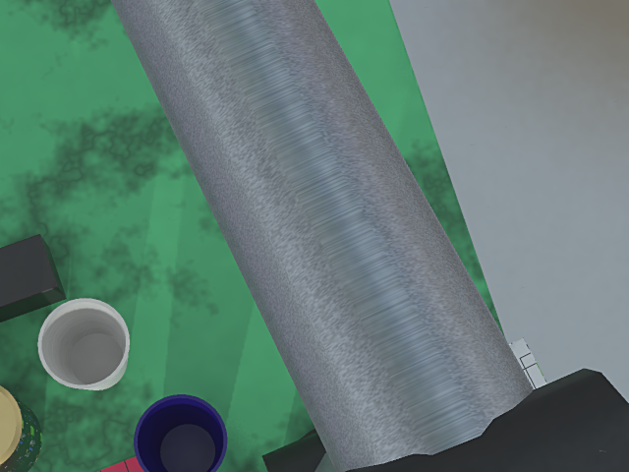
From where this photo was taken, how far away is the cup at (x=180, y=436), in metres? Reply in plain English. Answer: It's roughly 1.40 metres from the lens.
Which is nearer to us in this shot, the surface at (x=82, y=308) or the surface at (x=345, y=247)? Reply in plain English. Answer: The nearer one is the surface at (x=345, y=247).
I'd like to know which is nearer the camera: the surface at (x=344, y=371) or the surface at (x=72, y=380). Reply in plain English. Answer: The closer one is the surface at (x=344, y=371).
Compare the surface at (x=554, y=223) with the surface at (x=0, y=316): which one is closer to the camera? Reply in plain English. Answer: Should be the surface at (x=0, y=316).
